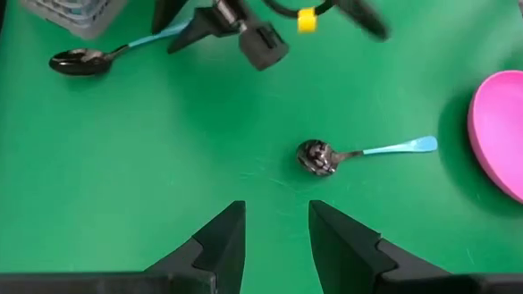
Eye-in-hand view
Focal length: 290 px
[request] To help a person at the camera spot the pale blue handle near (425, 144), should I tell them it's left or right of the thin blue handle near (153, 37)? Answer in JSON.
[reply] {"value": "right"}
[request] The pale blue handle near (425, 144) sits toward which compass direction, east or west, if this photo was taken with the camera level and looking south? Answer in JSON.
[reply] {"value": "west"}
